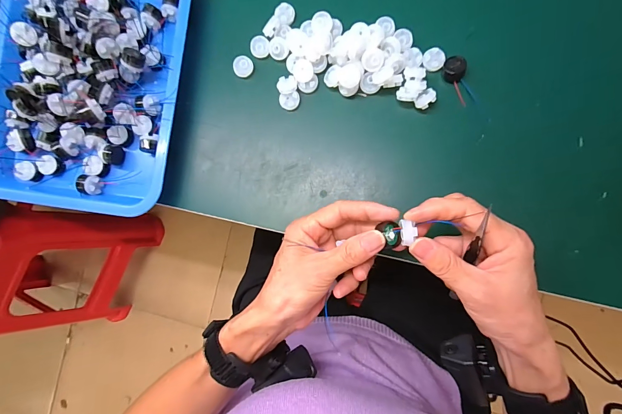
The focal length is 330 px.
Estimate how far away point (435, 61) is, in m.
0.324
